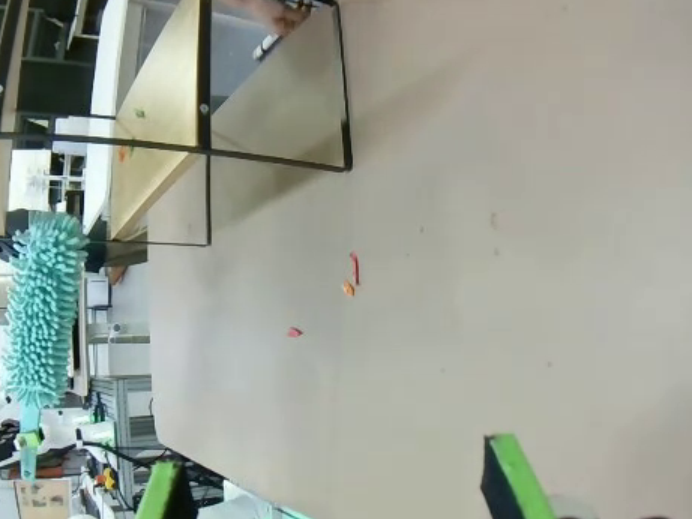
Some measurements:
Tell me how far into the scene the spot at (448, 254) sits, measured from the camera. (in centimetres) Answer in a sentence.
It's 42.4 cm away.
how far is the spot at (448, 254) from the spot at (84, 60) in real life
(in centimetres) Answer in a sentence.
The distance is about 615.8 cm.
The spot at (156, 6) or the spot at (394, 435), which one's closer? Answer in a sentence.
Pretty sure it's the spot at (394, 435).
